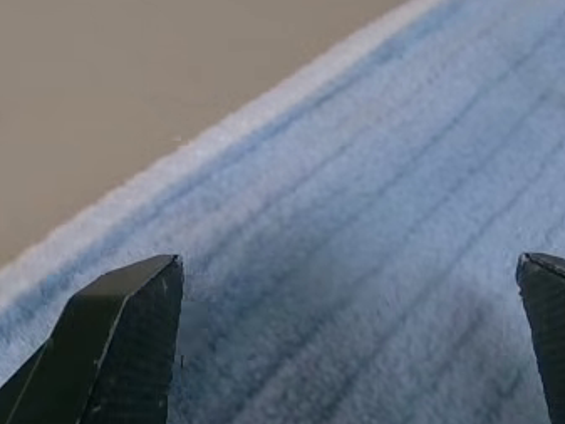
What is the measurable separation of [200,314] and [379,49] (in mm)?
98

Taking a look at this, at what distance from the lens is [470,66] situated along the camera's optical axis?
176mm

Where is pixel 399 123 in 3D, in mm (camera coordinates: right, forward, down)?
(27, 155, -21)

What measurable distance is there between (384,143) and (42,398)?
10.0 cm

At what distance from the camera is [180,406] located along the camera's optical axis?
10.2cm

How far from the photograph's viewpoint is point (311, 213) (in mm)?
132

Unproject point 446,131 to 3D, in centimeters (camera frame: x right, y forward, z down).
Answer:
(3.8, 15.4, -1.9)

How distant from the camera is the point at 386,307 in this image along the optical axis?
11.8cm

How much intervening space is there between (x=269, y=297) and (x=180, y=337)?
1.7 cm

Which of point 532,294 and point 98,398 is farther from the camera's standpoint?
point 532,294

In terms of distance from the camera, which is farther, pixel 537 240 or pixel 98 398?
pixel 537 240

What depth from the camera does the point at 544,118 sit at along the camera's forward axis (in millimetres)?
165

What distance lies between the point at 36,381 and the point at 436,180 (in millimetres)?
98

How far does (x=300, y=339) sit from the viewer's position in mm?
111

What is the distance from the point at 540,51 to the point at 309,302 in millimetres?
113

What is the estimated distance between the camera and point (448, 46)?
0.183 m

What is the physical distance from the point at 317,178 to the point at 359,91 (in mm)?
38

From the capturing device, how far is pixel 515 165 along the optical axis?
151 millimetres

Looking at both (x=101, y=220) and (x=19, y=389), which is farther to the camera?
(x=101, y=220)

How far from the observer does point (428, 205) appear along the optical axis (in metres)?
0.138

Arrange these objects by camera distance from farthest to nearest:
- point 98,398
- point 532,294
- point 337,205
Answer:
1. point 337,205
2. point 532,294
3. point 98,398

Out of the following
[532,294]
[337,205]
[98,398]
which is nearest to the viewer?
[98,398]

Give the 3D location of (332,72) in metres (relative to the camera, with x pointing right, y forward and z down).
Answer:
(0.012, 0.167, -0.035)
